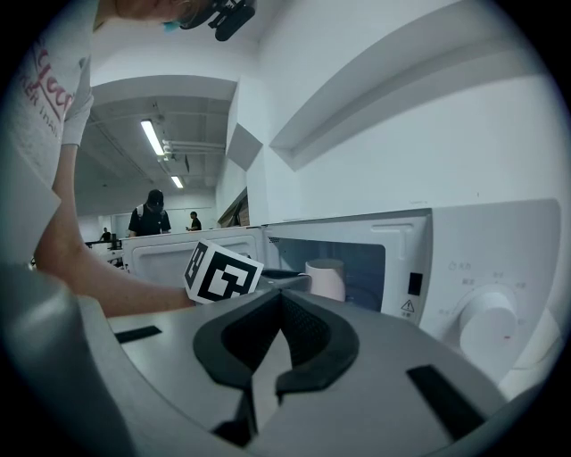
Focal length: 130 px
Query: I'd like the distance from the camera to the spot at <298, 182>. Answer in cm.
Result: 78.6 cm
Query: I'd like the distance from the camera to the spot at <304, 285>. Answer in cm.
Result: 23.0 cm
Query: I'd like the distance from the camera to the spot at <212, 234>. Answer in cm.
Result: 29.4 cm
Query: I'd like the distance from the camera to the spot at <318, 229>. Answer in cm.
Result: 19.4 cm
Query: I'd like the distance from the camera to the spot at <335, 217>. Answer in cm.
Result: 16.6 cm
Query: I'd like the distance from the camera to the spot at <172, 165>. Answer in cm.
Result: 292.5 cm
